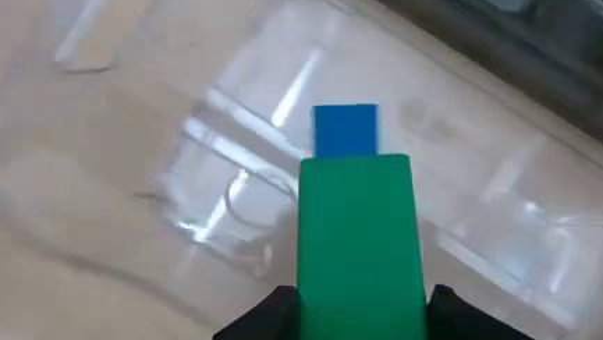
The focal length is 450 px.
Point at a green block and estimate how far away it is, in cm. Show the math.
Location: (361, 290)
Edges: (299, 274), (421, 270)
Size in the image = √((421 − 299)² + (274 − 270)²) = 122 px
Physical size ≈ 2.8 cm
Distance = focal length × physical size ÷ size in the image = 450 × 2.8 ÷ 122 = 10.3 cm
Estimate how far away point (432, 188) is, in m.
0.242
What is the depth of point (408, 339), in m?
0.097
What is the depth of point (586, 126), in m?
0.241
